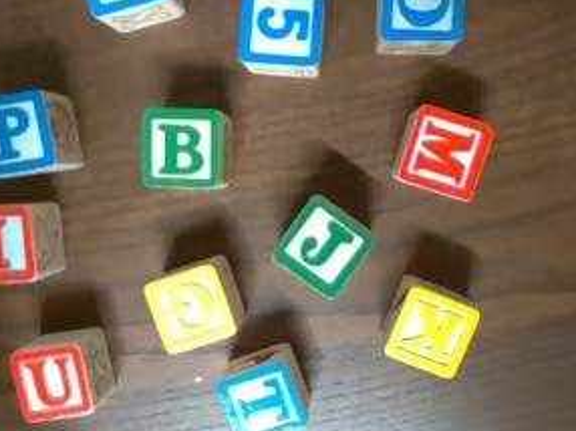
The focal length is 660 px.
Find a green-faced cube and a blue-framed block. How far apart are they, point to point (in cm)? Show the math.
Green-faced cube: at (325, 246), depth ~ 25.6 cm
Blue-framed block: at (274, 371), depth ~ 26.4 cm
Offset across the image ~ 5.4 cm
Depth offset = 26.4 - 25.6 = 0.8 cm
Straight-line distance = sqrt(offset across the image**2 + depth offset**2) = sqrt(5.4**2 + 0.8**2) = 5.5 cm
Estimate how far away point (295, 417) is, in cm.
26.7
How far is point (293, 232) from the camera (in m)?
0.256
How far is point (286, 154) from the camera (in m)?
0.281
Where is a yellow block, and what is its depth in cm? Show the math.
Pixel: (436, 325)
Opposite edges: (397, 318), (468, 347)
Size in the image = sqrt((468 - 397)**2 + (347 - 318)**2) = 77 px
Actual size ~ 3.1 cm
Depth = focal length * actual size / size in the image = 660 * 3.1 / 77 = 26.6 cm
